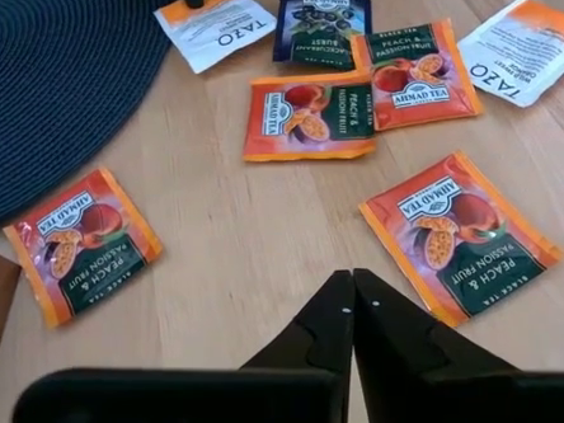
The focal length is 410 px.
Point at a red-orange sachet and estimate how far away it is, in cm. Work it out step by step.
Pixel: (461, 233)
Endpoints: (419, 174), (505, 296)
Size in the image = √((505 - 419)² + (296 - 174)²) = 149 px
Real size ≈ 7.4 cm
Distance = focal length × real size / size in the image = 410 × 7.4 / 149 = 20.4 cm
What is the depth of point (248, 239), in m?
0.215
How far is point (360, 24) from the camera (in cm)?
27.7
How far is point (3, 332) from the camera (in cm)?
20.4
